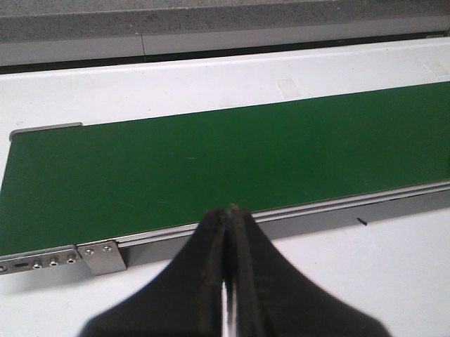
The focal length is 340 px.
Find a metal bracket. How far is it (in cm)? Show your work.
Position in the image: (102, 256)
Endpoints: (84, 261), (119, 254)
Size in the image = √((119 − 84)² + (261 − 254)²) = 36 px
Real size ≈ 3.4 cm
Distance from the camera = focal length × real size / size in the image = 340 × 3.4 / 36 = 32.1 cm
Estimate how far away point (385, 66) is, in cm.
61.4
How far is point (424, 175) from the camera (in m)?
0.377
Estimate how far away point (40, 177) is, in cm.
35.6
